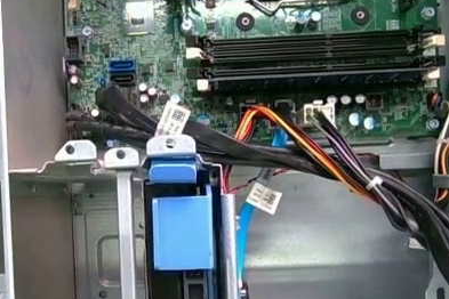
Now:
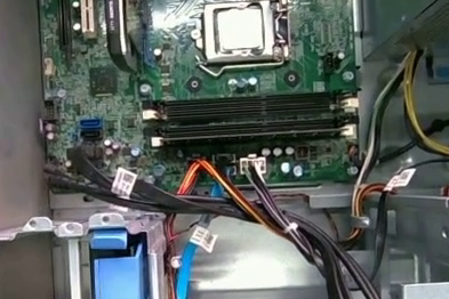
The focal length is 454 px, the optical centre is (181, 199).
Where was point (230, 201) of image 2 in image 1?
[297, 151]
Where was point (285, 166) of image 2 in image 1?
[353, 117]
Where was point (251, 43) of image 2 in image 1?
out of view
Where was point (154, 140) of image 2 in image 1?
[201, 83]
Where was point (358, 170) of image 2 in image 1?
[440, 123]
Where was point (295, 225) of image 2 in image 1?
[379, 180]
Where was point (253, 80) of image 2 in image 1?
[315, 16]
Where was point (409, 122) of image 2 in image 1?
out of view
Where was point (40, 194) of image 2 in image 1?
hidden
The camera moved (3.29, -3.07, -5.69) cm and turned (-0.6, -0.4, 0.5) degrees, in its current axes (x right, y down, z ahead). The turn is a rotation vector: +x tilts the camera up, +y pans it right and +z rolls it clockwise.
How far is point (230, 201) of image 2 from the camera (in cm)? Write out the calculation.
In image 1: (297, 151)
Lens distortion: small
Without the rotation = (297, 151) rotated by (0.6, 0.4, -0.5) degrees = (300, 145)
Shift in x = 300 − 230 = 70 px
Pixels from centre = 300 − 181 = 119 px
Depth = (focal length × move right − pixels from centre × move ahead) / shift = (454 × 3.29 − 119 × (-5.69)) / 70 = (1493.66 − (-677.11)) / 70 = 2170.77 / 70 = 31.0 cm
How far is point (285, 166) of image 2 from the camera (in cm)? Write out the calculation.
In image 1: (353, 117)
Lens distortion: small
Without the rotation = (353, 117) rotated by (0.6, 0.4, -0.5) degrees = (356, 110)
Shift in x = 356 − 285 = 71 px
Pixels from centre = 356 − 181 = 175 px
Depth = (focal length × move right − pixels from centre × move ahead) / shift = (454 × 3.29 − 175 × (-5.69)) / 71 = (1493.66 − (-995.75)) / 71 = 2489.41 / 71 = 35.1 cm
